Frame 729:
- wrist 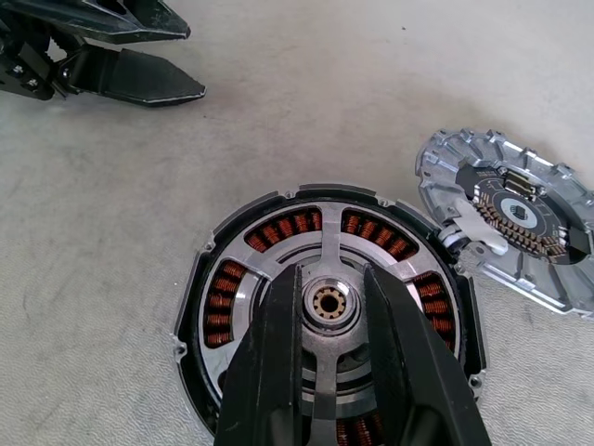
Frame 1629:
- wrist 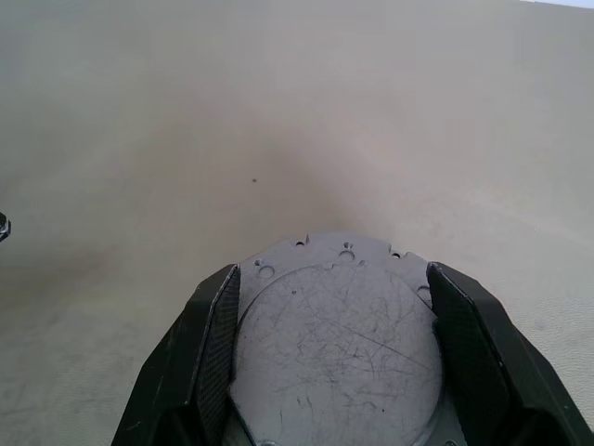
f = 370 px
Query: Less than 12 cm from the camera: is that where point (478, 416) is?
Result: yes
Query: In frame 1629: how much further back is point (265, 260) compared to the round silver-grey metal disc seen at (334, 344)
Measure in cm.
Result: It's 2.2 cm farther away.
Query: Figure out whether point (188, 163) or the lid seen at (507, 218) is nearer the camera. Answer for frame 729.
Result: The lid seen at (507, 218), it seems.
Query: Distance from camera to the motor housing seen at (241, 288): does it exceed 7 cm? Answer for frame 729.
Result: yes
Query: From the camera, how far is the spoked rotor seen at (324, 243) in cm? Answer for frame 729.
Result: About 10.4 cm from the camera.
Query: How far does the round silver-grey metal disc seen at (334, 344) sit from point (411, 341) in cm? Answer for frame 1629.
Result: Just about 1.9 cm.
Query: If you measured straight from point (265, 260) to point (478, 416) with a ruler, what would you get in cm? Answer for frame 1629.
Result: I'd say 6.5 cm.
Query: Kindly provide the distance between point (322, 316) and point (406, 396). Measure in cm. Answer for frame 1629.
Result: Around 2.6 cm.
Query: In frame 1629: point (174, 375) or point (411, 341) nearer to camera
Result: Point (174, 375) is closer.
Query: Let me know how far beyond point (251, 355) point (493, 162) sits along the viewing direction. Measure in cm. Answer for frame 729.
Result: Point (493, 162) is 8.3 cm farther back.
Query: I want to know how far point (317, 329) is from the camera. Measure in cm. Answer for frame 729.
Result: Approximately 9.5 cm.
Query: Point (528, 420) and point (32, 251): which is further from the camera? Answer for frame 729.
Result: The farther one is point (32, 251).
